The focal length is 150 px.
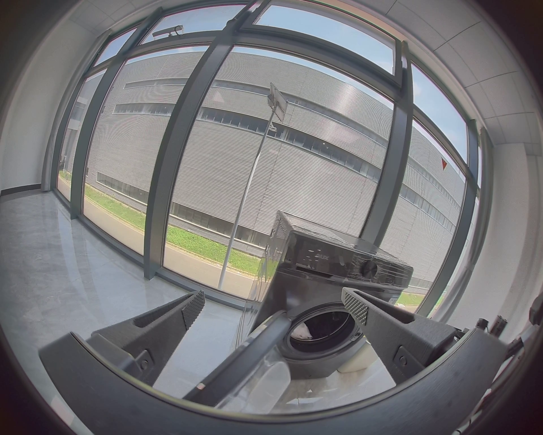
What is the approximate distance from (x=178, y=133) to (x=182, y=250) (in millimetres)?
843

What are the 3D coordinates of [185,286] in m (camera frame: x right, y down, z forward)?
(-0.653, 0.537, 0.954)

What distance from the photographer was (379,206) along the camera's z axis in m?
0.887

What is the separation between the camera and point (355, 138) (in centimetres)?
86.9

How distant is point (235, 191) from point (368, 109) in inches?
45.37

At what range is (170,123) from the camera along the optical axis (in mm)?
706

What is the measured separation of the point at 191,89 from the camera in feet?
2.274

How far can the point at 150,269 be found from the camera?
0.893m

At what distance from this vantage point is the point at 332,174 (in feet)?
2.997

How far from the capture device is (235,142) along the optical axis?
88.9 centimetres

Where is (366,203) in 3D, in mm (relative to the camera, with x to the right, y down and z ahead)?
(673, -87, 942)

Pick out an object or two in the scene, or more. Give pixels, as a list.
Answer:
- washing machine [333,267]

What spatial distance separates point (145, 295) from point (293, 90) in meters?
1.709

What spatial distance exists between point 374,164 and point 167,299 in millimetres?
1730

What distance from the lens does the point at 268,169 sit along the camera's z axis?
2.998 feet
